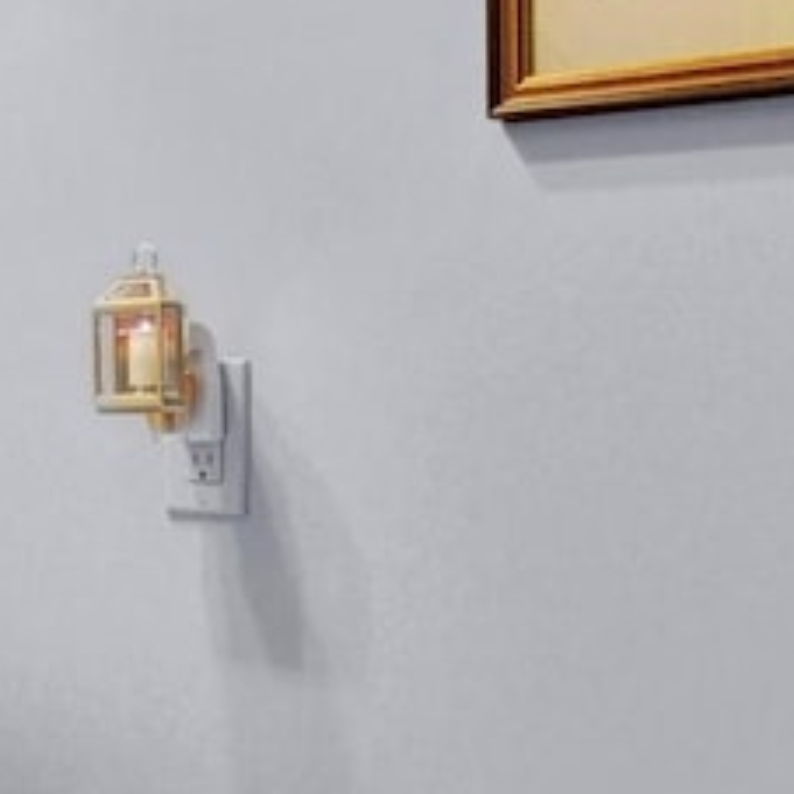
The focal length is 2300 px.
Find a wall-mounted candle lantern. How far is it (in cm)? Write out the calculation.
Pixel: (173, 386)
Endpoints: (120, 278), (236, 515)
Span in pixels = sqrt((236 - 120)^2 + (515 - 278)^2) = 264 px
Actual span: about 14.8 cm
Distance = focal length * actual span / span in pixels = 2300 * 14.8 / 264 = 128.9 cm
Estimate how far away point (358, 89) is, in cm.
125.3
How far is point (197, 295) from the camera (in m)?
1.315
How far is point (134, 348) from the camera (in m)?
1.271
